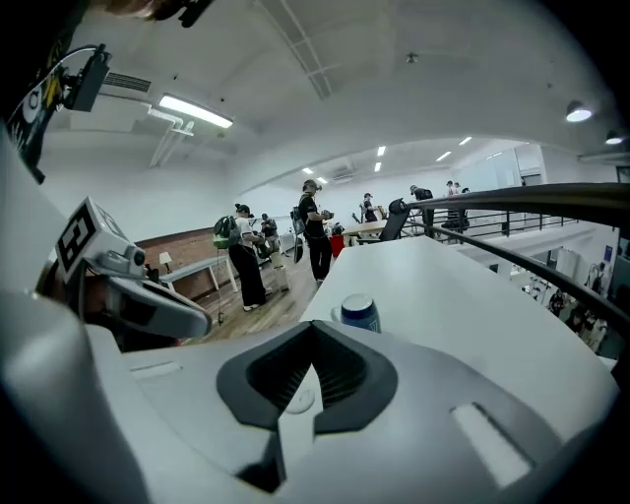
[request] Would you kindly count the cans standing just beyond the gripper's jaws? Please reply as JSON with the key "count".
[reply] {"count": 1}
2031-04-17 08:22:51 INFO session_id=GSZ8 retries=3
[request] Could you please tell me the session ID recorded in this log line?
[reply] GSZ8
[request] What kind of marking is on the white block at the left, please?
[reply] A black-and-white square marker
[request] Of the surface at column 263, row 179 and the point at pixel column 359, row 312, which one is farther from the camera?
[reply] surface at column 263, row 179
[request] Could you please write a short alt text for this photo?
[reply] A wide-angle view from a gripper shows a can on a white table, with several people standing in a bright room behind it.
